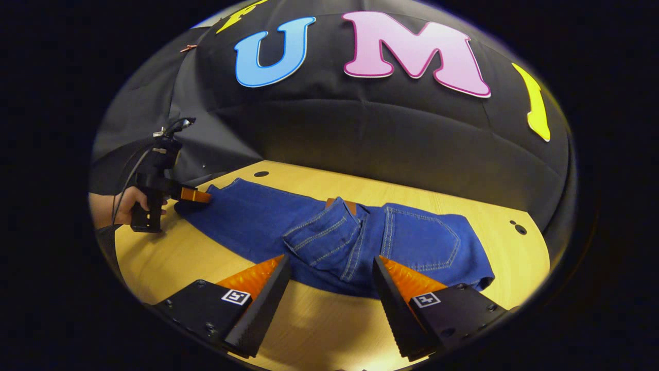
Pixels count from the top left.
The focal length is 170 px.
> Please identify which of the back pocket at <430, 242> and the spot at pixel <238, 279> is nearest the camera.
I'd say the spot at pixel <238, 279>.
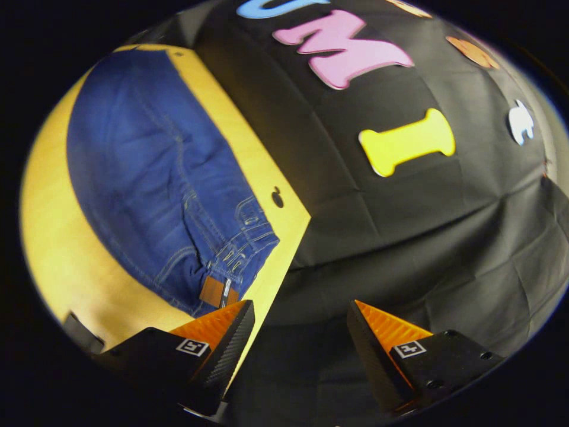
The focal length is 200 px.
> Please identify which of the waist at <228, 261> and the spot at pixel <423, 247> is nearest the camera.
I'd say the waist at <228, 261>.
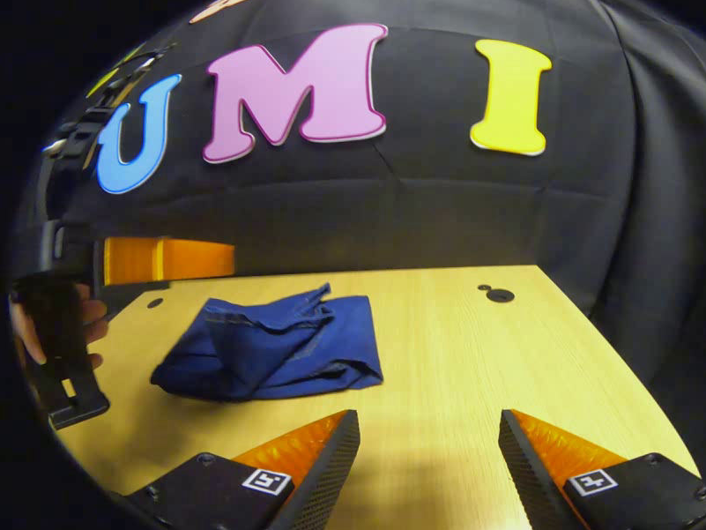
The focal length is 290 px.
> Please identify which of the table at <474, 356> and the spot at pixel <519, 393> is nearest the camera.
I'd say the spot at pixel <519, 393>.
